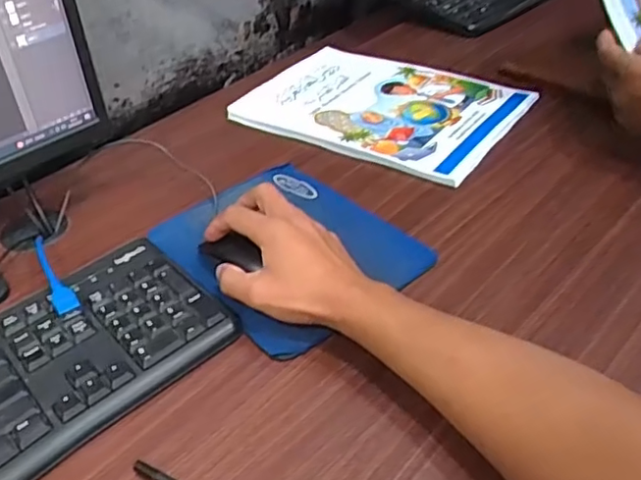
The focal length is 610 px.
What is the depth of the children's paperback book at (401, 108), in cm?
72.1
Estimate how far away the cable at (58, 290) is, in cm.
51.0
